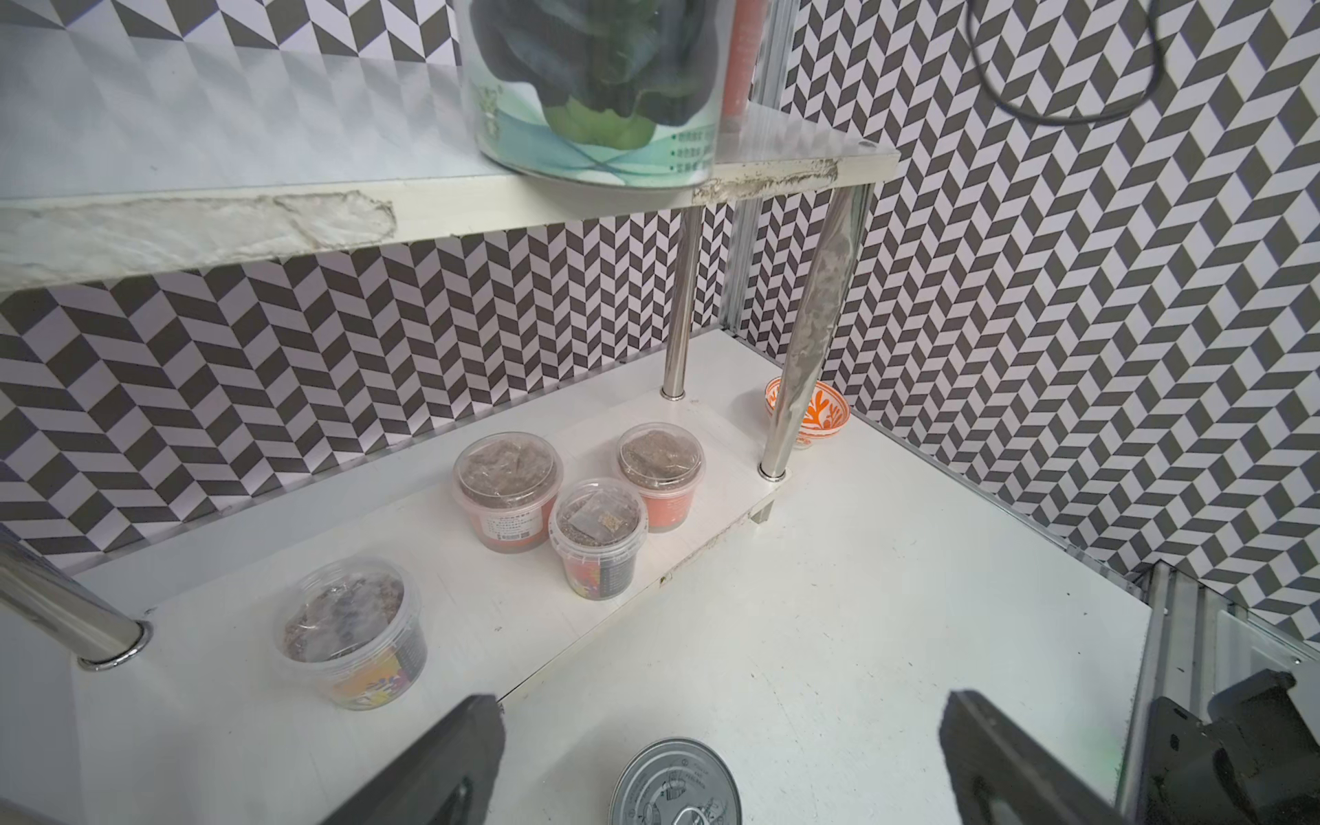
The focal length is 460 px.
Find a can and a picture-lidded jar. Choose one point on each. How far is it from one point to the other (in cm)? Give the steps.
Can: pixel (676, 786), depth ≈ 26.4 cm
Picture-lidded jar: pixel (511, 468), depth ≈ 35.1 cm
Gap in the image plane ≈ 20.8 cm
Depth gap = 35.1 - 26.4 = 8.7 cm
Total distance = √(gap in the image plane² + depth gap²) = √(20.8² + 8.7²) = 22.5 cm
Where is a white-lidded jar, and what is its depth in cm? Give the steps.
Location: (598, 520)
Edges: (550, 522), (638, 550)
Apparent size = √((638 - 550)² + (550 - 522)²) = 92 px
Physical size ≈ 6.5 cm
Depth = focal length × physical size / apparent size = 460 × 6.5 / 92 = 32.5 cm
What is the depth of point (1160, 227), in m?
0.457
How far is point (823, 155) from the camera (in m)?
0.264
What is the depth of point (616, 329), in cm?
68.8
